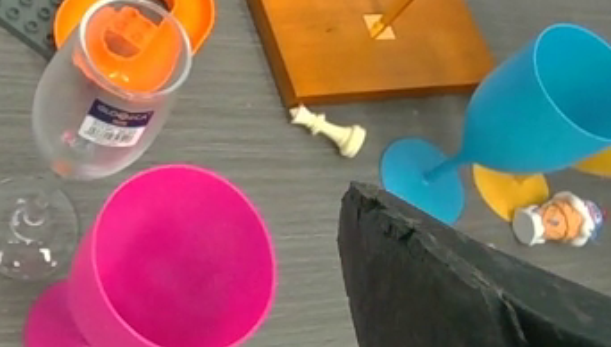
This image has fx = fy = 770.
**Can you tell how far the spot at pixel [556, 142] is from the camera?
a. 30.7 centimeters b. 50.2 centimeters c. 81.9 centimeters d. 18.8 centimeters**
b

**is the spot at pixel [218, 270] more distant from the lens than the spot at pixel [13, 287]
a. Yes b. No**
b

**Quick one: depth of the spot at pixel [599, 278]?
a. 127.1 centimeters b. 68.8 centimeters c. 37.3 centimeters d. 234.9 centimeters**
b

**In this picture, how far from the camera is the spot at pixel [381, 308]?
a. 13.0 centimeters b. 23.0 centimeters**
a

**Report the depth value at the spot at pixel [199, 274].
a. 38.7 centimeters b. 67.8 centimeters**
a

